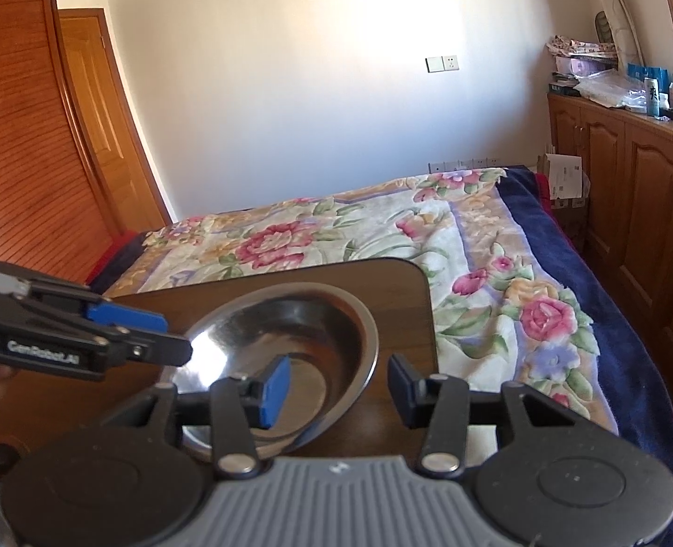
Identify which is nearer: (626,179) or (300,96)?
(626,179)

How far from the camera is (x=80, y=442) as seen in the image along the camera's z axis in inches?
1.92

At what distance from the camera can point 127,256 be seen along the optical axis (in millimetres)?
1178

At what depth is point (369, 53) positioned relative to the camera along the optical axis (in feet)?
5.21

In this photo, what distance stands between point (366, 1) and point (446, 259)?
1558mm

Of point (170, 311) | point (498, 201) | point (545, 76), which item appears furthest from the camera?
point (545, 76)

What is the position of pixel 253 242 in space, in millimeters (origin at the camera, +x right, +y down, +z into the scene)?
(-275, -102, 1126)

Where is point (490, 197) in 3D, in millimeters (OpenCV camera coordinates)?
(472, -234, 970)

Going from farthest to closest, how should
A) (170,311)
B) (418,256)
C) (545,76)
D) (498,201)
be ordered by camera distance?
(545,76), (498,201), (418,256), (170,311)

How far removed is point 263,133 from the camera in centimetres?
191.7

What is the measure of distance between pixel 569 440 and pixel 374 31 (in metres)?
1.98

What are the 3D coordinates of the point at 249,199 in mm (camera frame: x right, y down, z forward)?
(-563, -480, 2177)

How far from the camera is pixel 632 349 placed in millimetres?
433

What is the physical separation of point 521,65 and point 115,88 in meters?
2.49

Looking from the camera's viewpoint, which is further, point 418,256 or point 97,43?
point 97,43

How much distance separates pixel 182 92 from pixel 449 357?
2.16 metres

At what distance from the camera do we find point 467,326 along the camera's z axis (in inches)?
23.18

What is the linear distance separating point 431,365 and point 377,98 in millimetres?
1832

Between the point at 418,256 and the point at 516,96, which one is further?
the point at 516,96

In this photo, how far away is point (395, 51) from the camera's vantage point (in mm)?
1556

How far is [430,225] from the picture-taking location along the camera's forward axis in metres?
0.93

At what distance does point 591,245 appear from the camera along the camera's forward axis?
4.405 ft

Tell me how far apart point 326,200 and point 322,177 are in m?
0.84
